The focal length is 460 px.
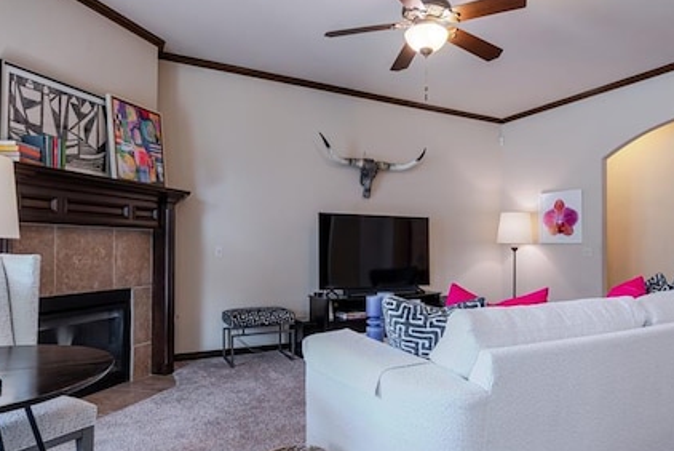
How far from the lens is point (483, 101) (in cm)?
539

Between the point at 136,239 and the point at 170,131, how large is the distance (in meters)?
1.12

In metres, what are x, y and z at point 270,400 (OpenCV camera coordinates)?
(-0.45, 1.23, 3.26)

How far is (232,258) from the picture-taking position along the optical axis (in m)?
4.64

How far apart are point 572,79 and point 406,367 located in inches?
165

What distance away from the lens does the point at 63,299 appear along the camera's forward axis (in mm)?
3294

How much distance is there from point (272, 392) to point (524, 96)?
4.16 m

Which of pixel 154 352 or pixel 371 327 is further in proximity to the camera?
pixel 154 352

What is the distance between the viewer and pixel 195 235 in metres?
4.52

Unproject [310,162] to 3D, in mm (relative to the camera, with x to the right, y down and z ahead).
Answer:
(-253, -665, 5026)

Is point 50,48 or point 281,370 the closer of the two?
point 50,48

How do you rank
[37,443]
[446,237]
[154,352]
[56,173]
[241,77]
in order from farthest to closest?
1. [446,237]
2. [241,77]
3. [154,352]
4. [56,173]
5. [37,443]

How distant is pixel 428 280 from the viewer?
17.4 ft

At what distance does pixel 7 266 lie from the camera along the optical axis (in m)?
2.26

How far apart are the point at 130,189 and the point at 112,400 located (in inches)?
59.2

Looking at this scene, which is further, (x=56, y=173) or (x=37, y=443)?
(x=56, y=173)

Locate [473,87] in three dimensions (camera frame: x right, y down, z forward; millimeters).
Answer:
(1496, -1489, 4919)

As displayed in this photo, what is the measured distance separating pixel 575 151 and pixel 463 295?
12.3 ft

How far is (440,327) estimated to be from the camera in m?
1.74

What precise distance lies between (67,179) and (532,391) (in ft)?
9.88

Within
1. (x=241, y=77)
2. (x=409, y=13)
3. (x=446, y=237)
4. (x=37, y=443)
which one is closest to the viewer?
(x=37, y=443)

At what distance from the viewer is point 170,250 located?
13.4 ft

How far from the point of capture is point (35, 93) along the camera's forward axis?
10.5 feet
